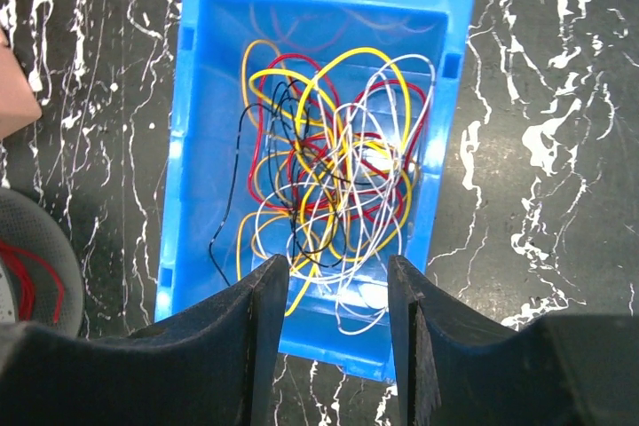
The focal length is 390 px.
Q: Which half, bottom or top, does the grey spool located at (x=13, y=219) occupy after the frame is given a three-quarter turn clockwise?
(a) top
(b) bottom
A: b
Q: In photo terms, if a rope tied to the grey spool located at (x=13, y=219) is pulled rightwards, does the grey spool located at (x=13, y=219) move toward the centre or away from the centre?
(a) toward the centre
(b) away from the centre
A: a
